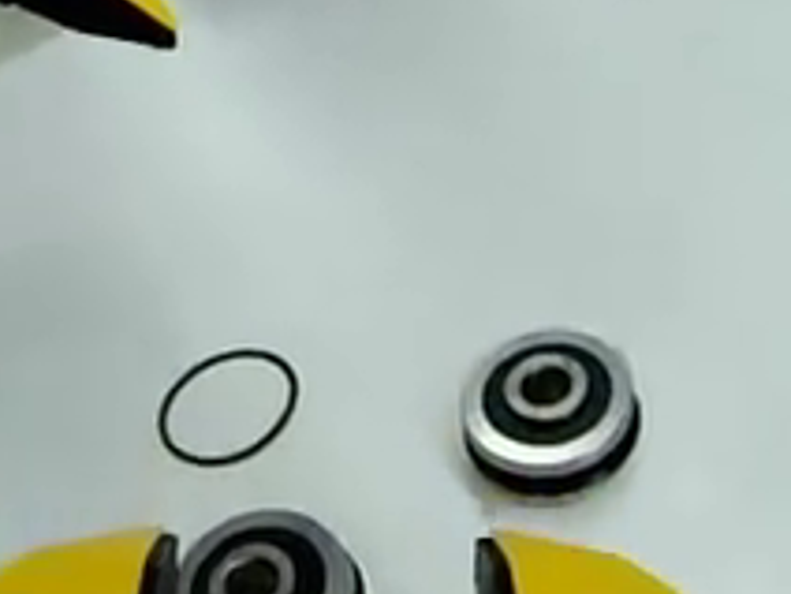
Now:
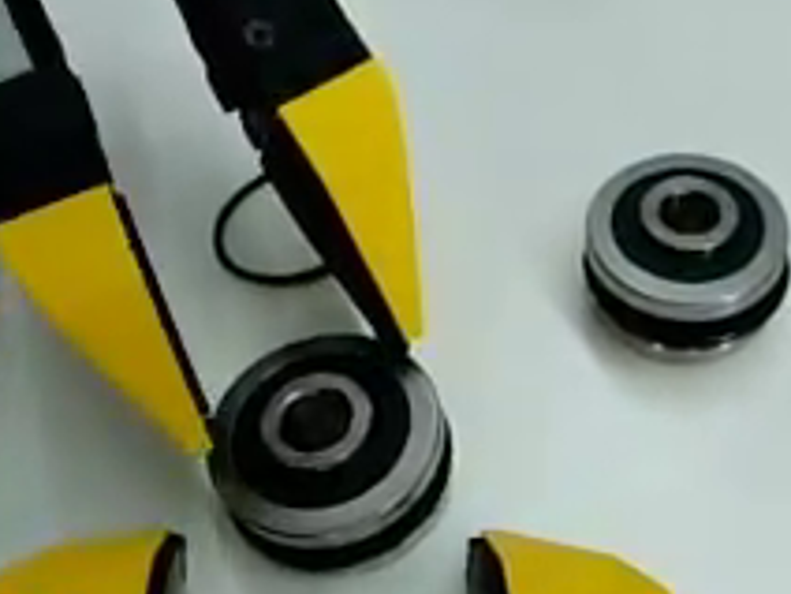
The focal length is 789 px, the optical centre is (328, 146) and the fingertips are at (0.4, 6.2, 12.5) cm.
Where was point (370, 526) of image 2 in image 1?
out of view
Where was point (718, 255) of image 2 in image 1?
[574, 419]
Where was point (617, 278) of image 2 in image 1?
[489, 450]
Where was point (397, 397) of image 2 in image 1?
[314, 559]
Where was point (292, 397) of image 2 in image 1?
[232, 566]
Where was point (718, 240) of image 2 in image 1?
[572, 406]
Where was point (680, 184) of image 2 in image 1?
[538, 362]
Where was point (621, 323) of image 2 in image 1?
[499, 482]
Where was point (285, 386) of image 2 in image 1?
[225, 557]
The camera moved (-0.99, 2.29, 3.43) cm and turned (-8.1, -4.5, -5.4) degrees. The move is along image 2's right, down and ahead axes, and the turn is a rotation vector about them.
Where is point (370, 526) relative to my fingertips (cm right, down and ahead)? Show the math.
In image 1: out of view, so can't triangulate
Depth ≈ 11.6 cm
Right of the camera ≈ 0.7 cm
Down from the camera ≈ 6.1 cm
Offset = (right, down, depth) - fingertips = (0.7, 6.1, 11.6) - (0.4, 6.2, 12.5) = (0.3, -0.1, -0.9) cm
Would closing now pinch that exact spot? yes
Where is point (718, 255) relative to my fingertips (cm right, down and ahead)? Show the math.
In image 1: (574, 419)
Lens distortion: too large to triangulate
Depth ≈ 13.6 cm
Right of the camera ≈ 7.4 cm
Down from the camera ≈ 2.1 cm
Offset = (right, down, depth) - fingertips = (7.4, 2.1, 13.6) - (0.4, 6.2, 12.5) = (7.0, -4.1, 1.1) cm
Would closing now pinch that exact spot? no
